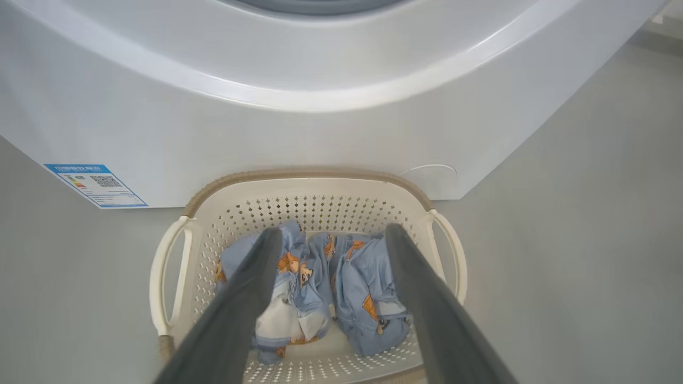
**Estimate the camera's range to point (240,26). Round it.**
19 cm

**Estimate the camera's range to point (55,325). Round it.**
30 cm

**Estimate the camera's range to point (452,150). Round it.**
33 cm

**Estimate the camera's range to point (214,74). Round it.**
22 cm

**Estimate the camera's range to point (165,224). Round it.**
39 cm

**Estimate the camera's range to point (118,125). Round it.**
23 cm

